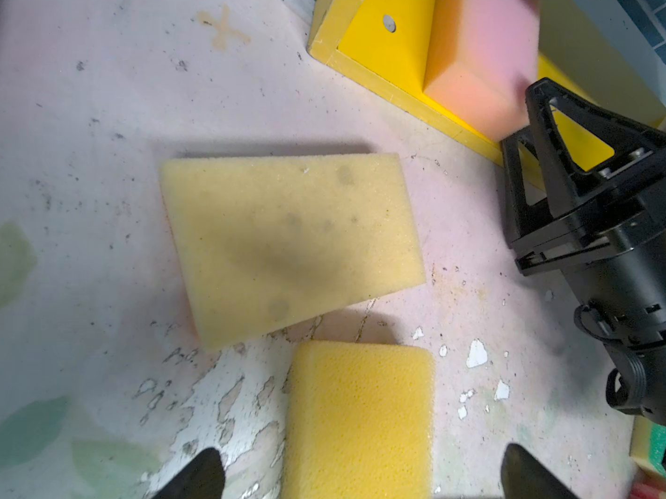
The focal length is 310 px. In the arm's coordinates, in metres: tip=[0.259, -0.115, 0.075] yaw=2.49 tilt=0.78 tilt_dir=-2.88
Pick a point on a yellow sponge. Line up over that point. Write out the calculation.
Yellow sponge: pixel (359, 420)
Where the gripper would land: (301, 421)
Error right in the image ≈ 0.026 m
Error up in the image ≈ -0.003 m
Image right, in the arm's axes = (cos(yaw), sin(yaw)) = (cos(2.49), sin(2.49)) = (-0.795, 0.606)
Image up, in the arm's axes = (-sin(yaw), cos(yaw)) = (-0.606, -0.795)
Move = error right × image right + error up × image up = 0.026 × (-0.795, 0.606) + (-0.003) × (-0.606, -0.795) = (-0.019, 0.018) m
Goal = tip + move = (0.259, -0.115) + (-0.019, 0.018) = (0.240, -0.097) m
Distance to move = √((-0.019)² + 0.018²) = 0.026 m
Lined up to begin with (within 0.02 m)? 0.026 ≥ 0.02, so no
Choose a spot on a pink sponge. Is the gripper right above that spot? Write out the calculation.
Pink sponge: pixel (484, 34)
Where the gripper would land: (301, 421)
Error right in the image ≈ 0.101 m
Error up in the image ≈ 0.195 m
Image right, in the arm's axes = (cos(yaw), sin(yaw)) = (cos(2.49), sin(2.49)) = (-0.795, 0.606)
Image up, in the arm's axes = (-sin(yaw), cos(yaw)) = (-0.606, -0.795)
Move = error right × image right + error up × image up = 0.101 × (-0.795, 0.606) + 0.195 × (-0.606, -0.795) = (-0.198, -0.094) m
Goal = tip + move = (0.259, -0.115) + (-0.198, -0.094) = (0.061, -0.209) m
Distance to move = √((-0.198)² + (-0.094)²) = 0.219 m
Lined up (within 0.02 m)? 0.219 ≥ 0.02, so no
